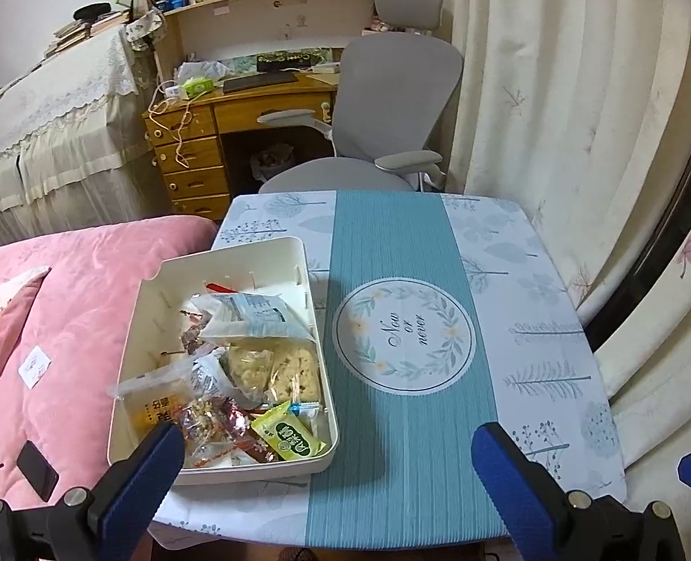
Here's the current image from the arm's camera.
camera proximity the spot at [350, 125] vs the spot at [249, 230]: The spot at [249, 230].
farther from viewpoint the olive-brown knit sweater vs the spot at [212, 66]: Not in this picture.
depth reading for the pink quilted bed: 0.693 metres.
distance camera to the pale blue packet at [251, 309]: 0.427 metres.
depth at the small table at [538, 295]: 0.535 metres.
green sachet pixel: [290, 437]
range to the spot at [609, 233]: 0.399 metres.
